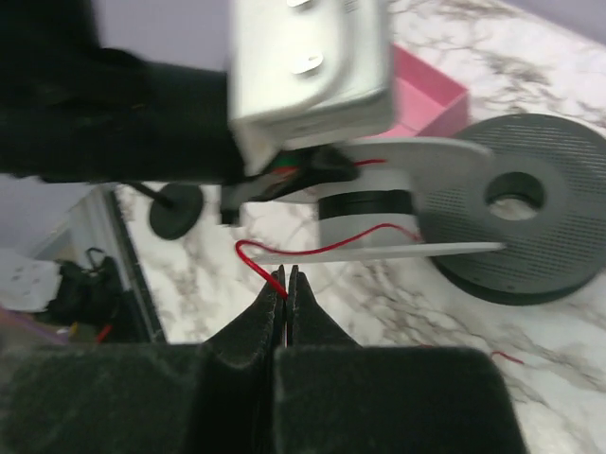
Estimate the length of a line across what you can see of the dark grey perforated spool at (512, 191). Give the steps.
Physical span ~ 20.5 cm
Edges: (512, 115), (512, 304)
Span in the image = 304 - 115 = 189 px
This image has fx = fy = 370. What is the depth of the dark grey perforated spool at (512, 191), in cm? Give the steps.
Depth = focal length * physical span / span in the image = 370 * 20.5 / 189 = 40.1 cm
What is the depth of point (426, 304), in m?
0.43
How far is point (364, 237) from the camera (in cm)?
27.0
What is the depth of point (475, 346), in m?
0.39
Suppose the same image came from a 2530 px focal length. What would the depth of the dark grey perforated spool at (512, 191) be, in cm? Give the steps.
Depth = focal length * physical span / span in the image = 2530 * 20.5 / 189 = 274.4 cm
